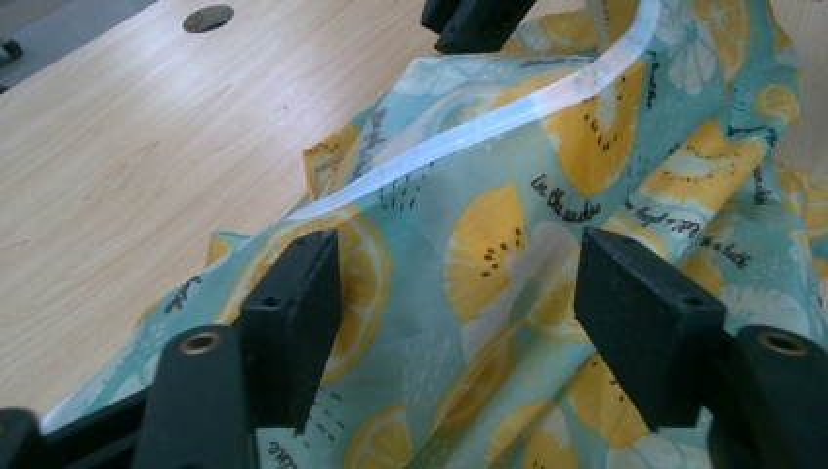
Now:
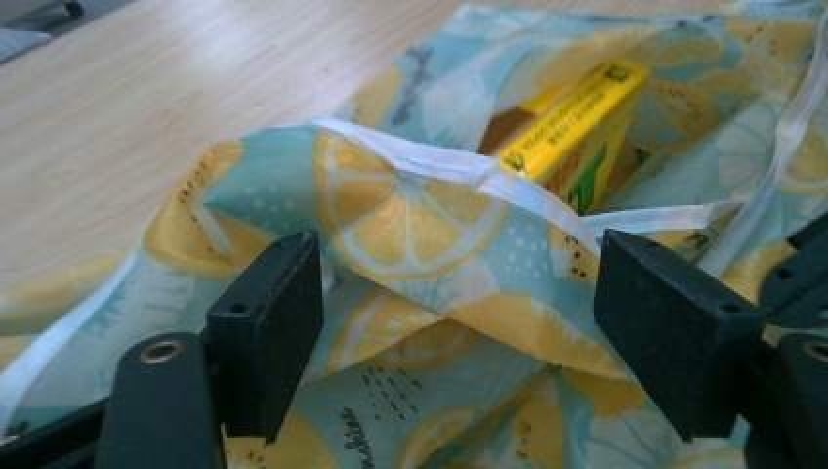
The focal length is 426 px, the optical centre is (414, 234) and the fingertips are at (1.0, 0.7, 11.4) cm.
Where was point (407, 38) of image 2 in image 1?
[363, 65]
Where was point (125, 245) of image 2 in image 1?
[92, 316]
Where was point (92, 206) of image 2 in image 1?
[53, 277]
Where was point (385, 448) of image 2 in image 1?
out of view
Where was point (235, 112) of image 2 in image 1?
[195, 160]
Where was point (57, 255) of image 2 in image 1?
[20, 335]
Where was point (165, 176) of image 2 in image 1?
[128, 237]
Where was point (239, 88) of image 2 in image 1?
[197, 134]
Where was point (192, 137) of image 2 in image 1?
[153, 191]
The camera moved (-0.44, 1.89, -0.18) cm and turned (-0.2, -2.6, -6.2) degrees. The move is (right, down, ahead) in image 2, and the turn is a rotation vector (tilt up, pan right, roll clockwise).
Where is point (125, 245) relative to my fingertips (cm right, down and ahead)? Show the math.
Same point in image 1: (92, 316)
Lens distortion: small
Corrected for the turn = (92, 316) rotated by (0.2, 2.6, 6.2) degrees = (115, 279)
Disparity in y = 279 − 245 = 34 px
Pixels from centre = 279 − 234 = 45 px
Depth = (focal length × move down − pixels from centre × move ahead) ÷ disparity = (426 × 1.89 − 45 × (-0.18)) ÷ 34 = (805.14 − (-8.1)) ÷ 34 = 813.24 ÷ 34 = 23.9 cm
Right of the camera ≈ -16.4 cm
Down from the camera ≈ 0.6 cm
From the fingertips = (right, down, depth) − fingertips = (-16.4, 0.6, 23.9) − (1.0, 0.7, 11.4) = (-17.4, -0.1, 12.5) cm
Would closing now pinch that exact spot? no
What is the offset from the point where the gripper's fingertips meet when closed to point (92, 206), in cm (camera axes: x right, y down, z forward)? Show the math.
Same point in image 1: (53, 277)
Lens distortion: small
Corrected for the turn = (53, 277) rotated by (0.2, 2.6, 6.2) degrees = (83, 237)
Disparity in y = 237 − 206 = 31 px
Pixels from centre = 237 − 234 = 3 px
Depth = (focal length × move down − pixels from centre × move ahead) ÷ disparity = (426 × 1.89 − 3 × (-0.18)) ÷ 31 = (805.14 − (-0.54)) ÷ 31 = 805.68 ÷ 31 = 26.0 cm
Right of the camera ≈ -19.9 cm
Down from the camera ≈ -1.8 cm
From the fingertips = (right, down, depth) − fingertips = (-19.9, -1.8, 26.0) − (1.0, 0.7, 11.4) = (-20.9, -2.5, 14.6) cm
Would closing now pinch that exact spot? no
